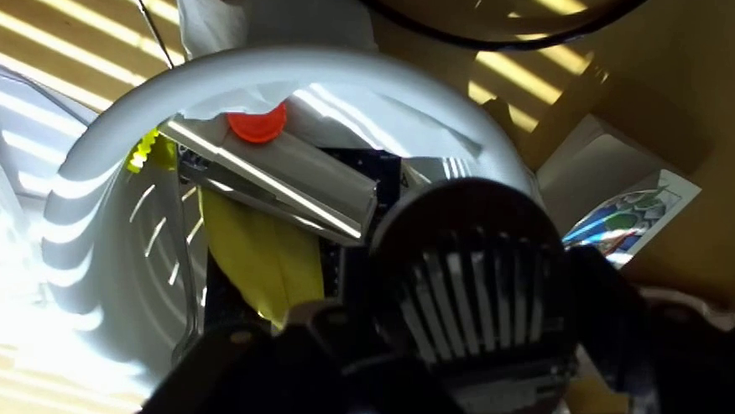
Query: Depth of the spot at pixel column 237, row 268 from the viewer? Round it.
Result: 38 cm
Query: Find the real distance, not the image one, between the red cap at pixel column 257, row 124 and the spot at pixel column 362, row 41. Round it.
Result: 12 cm
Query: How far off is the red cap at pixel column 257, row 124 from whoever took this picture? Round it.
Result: 33 cm
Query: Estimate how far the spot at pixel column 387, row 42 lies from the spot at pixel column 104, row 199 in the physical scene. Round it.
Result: 22 cm
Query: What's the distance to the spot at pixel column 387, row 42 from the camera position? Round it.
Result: 43 cm
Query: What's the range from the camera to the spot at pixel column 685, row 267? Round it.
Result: 61 cm
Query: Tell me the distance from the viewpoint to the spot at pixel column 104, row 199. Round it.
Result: 31 cm
